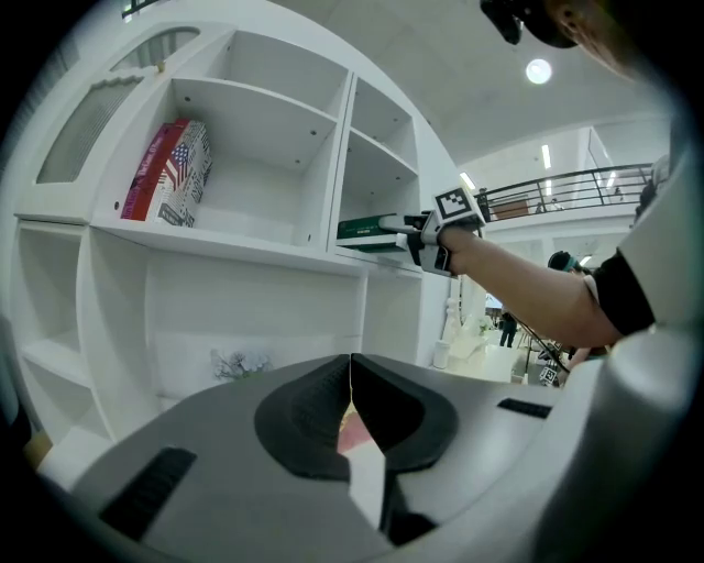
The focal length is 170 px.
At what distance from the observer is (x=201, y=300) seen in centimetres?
35.3

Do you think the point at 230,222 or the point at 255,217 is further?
the point at 255,217

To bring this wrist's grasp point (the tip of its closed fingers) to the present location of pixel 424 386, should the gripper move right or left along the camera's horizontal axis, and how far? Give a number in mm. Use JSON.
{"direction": "right", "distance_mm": 28}

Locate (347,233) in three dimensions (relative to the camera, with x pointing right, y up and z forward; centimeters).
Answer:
(-0.7, 10.7, 39.8)

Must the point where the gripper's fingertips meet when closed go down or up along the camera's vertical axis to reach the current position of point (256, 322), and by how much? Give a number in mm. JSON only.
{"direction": "down", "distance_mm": 78}

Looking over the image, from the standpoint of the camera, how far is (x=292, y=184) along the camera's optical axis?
0.477 meters

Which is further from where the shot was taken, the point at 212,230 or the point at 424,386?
the point at 212,230

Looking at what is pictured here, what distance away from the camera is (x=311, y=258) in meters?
0.285

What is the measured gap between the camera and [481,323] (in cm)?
134.3

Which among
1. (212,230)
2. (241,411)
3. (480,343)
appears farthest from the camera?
(480,343)

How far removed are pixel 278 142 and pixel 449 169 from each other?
4.818 feet

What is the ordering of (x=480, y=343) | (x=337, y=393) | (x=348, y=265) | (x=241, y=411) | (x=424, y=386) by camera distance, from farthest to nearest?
(x=480, y=343), (x=348, y=265), (x=337, y=393), (x=424, y=386), (x=241, y=411)

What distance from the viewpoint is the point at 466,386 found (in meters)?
0.062

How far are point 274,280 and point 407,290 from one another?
397 millimetres

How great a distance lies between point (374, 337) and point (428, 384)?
1.743 feet

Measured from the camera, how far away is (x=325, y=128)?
1.023 feet

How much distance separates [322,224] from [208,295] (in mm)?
367

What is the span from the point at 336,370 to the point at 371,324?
0.523 meters

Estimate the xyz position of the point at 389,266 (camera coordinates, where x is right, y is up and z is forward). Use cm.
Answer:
(9.1, 2.4, 36.9)

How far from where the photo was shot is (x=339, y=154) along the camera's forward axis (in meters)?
0.301

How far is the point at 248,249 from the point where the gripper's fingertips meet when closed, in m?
0.229

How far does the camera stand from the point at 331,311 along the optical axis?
0.571 metres

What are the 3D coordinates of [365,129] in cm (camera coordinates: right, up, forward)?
(6.7, 62.7, 56.2)

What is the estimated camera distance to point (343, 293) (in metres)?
0.599

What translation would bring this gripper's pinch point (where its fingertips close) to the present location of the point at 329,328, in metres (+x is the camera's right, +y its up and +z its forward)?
(-0.080, -0.126, 0.456)

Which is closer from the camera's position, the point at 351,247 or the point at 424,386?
the point at 424,386

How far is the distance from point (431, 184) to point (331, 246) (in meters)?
1.031
